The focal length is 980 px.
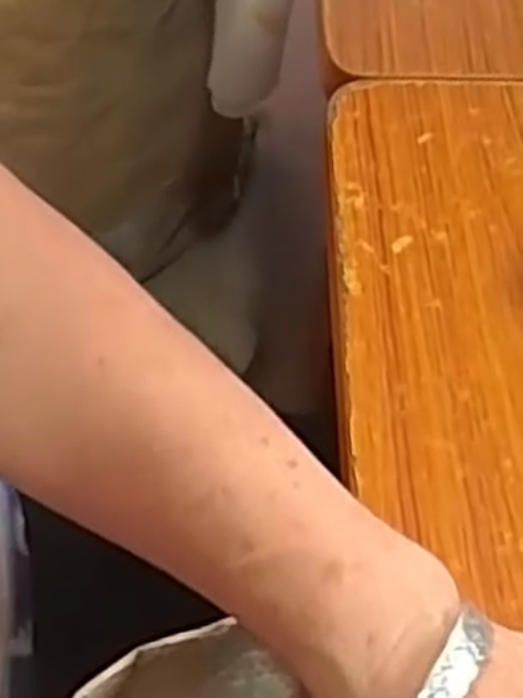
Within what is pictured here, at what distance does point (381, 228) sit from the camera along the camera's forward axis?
0.40 metres

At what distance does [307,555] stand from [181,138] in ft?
1.90

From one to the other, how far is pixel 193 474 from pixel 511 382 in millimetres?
136

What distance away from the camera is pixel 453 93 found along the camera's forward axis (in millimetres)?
419

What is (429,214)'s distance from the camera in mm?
397

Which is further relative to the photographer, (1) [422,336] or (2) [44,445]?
(1) [422,336]

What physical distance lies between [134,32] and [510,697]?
544mm

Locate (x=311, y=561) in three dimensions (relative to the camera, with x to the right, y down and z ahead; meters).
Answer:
(0.015, 0.060, 0.292)

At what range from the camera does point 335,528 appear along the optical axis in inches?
11.96

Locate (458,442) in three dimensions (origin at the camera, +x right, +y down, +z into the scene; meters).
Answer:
(0.073, 0.034, 0.363)

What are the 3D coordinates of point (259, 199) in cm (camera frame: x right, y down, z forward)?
(-0.2, -16.8, 109.0)

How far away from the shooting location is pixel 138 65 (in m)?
0.71

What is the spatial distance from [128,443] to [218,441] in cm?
2.7

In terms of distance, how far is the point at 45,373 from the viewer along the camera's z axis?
30.8cm

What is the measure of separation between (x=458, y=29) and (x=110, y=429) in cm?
25.1

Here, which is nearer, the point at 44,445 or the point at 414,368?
the point at 44,445

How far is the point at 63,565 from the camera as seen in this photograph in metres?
0.54

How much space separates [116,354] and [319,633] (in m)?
0.10

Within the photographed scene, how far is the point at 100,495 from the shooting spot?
0.32m

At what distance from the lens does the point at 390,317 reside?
0.38m
